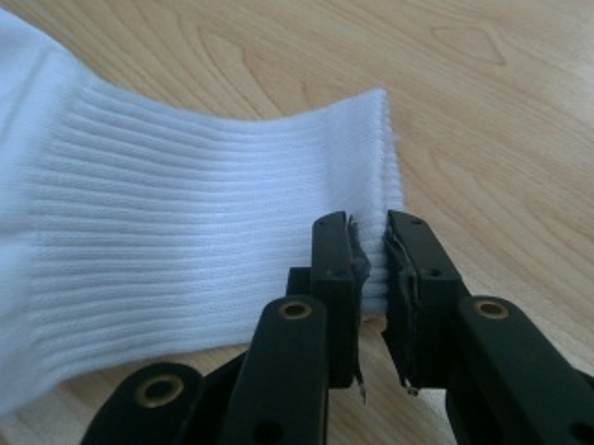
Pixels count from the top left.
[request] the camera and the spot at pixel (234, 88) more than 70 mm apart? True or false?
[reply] True
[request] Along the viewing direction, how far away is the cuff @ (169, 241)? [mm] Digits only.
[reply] 114
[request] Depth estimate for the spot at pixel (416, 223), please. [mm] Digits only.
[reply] 94
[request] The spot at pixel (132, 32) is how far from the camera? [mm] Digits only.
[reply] 169
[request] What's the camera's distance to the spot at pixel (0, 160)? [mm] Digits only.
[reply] 132
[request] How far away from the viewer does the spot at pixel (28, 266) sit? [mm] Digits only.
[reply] 109
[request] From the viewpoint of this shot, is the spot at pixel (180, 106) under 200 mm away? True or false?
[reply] True
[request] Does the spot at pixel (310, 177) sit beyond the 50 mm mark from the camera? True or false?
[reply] True
